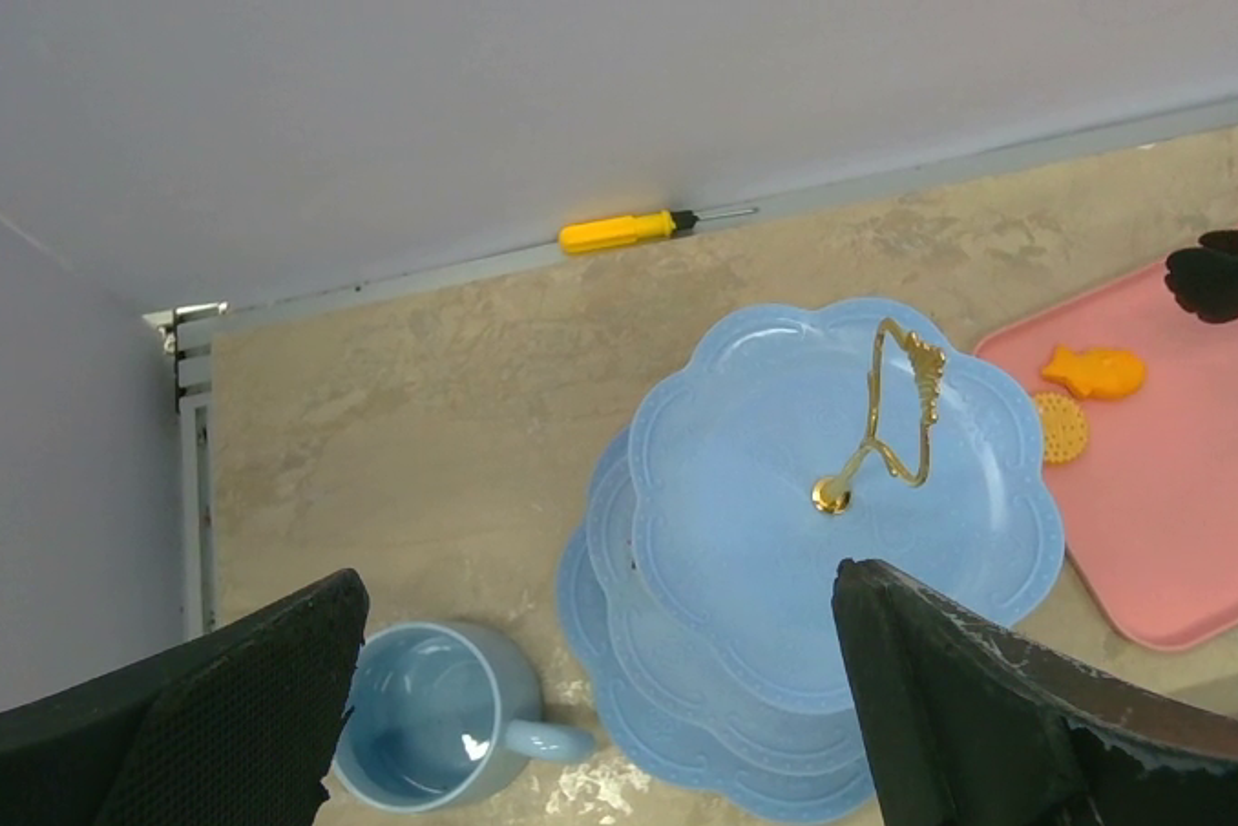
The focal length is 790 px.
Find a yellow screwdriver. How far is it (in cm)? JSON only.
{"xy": [627, 229], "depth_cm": 57.0}
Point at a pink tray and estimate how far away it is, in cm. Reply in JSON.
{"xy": [1229, 501], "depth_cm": 48.5}
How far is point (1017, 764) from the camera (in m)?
0.084
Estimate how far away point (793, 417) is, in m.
0.304
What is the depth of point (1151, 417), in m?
0.504
